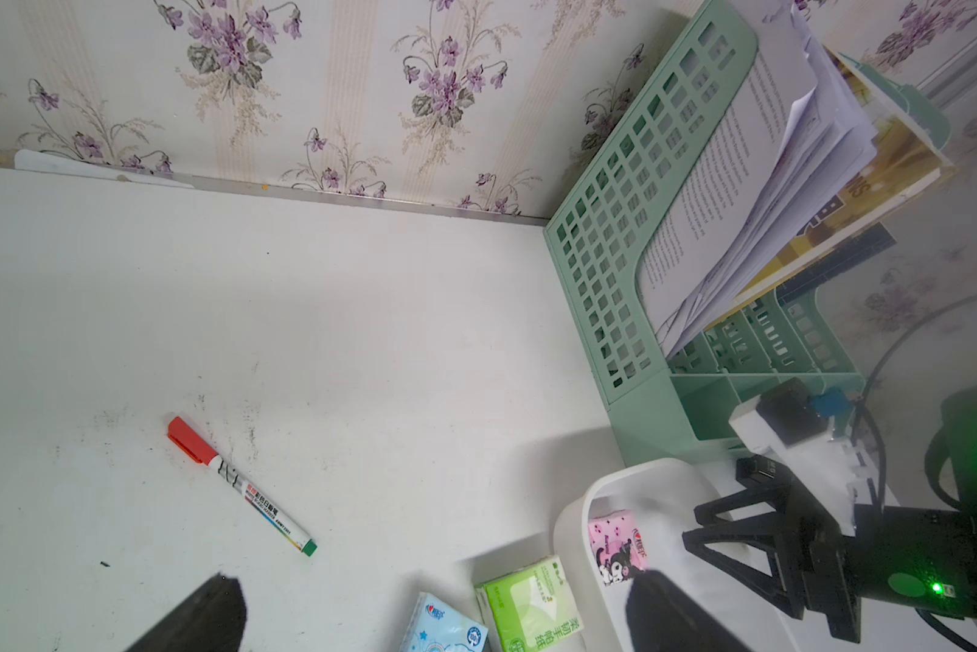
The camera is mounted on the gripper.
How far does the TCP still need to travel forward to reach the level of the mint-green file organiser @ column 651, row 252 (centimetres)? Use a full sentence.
The along-axis distance from the fingertips to the mint-green file organiser @ column 651, row 252 works out to 35 cm.
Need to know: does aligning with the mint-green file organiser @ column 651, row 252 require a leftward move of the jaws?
No.
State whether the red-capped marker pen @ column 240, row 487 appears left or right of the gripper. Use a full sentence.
The red-capped marker pen @ column 240, row 487 is positioned to the gripper's left.
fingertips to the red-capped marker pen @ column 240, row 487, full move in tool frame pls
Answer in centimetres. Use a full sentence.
The gripper should go 15 cm to the left, 13 cm down and 17 cm forward.
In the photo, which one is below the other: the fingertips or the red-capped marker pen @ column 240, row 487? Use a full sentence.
The fingertips appear below the red-capped marker pen @ column 240, row 487 in the photo.
